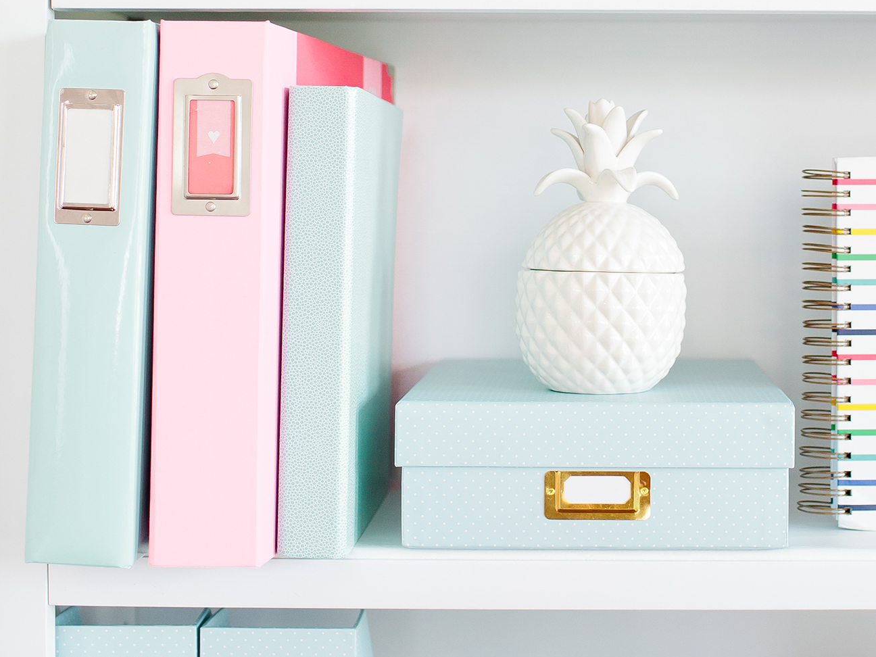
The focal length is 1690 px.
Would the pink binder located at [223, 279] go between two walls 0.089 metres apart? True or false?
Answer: True
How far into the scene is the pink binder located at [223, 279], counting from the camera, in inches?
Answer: 37.8
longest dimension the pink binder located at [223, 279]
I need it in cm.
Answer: 31.1
